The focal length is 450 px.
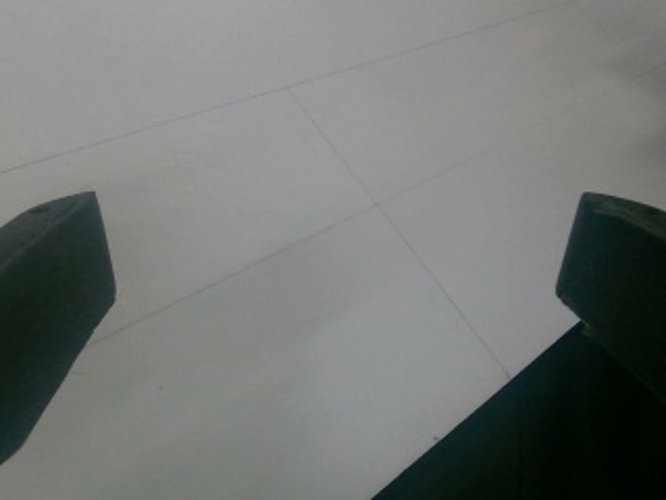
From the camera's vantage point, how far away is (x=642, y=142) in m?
0.339

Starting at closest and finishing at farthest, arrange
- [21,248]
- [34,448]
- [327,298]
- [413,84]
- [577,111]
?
[21,248] → [34,448] → [327,298] → [413,84] → [577,111]

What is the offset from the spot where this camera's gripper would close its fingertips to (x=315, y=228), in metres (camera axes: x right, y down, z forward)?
(-0.007, -0.006, 0.121)

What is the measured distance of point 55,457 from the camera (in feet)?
0.503

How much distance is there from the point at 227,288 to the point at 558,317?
173mm

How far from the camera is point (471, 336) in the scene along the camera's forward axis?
0.224 m

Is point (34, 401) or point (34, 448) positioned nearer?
point (34, 401)

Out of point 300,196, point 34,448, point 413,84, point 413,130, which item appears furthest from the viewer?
point 413,84

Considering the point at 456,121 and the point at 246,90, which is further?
the point at 456,121

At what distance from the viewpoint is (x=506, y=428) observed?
208 millimetres

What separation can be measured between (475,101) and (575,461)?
222 mm

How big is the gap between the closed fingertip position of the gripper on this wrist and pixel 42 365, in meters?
0.064

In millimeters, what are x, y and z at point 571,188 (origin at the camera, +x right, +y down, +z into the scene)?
(151, -39, 296)

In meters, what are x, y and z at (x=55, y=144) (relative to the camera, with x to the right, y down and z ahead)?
(-0.135, -0.051, 0.211)

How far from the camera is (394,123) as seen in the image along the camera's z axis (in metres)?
0.280

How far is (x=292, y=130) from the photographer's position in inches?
10.06

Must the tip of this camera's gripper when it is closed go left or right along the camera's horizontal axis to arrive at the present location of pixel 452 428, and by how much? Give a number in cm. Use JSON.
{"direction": "right", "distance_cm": 5.4}

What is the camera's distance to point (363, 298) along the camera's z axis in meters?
0.218

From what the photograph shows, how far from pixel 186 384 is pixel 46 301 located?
12.2 cm

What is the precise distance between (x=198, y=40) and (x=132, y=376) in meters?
0.201

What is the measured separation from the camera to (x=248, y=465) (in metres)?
0.170

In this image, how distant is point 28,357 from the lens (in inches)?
2.44

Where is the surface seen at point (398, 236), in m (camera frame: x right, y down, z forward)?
(0.034, -0.007, 0.241)

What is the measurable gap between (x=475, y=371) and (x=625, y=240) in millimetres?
151

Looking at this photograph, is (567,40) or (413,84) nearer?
(413,84)

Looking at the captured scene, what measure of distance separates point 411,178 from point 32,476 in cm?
22.2

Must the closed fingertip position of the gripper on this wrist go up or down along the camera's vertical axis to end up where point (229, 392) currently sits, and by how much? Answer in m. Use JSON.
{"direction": "down", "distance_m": 0.062}
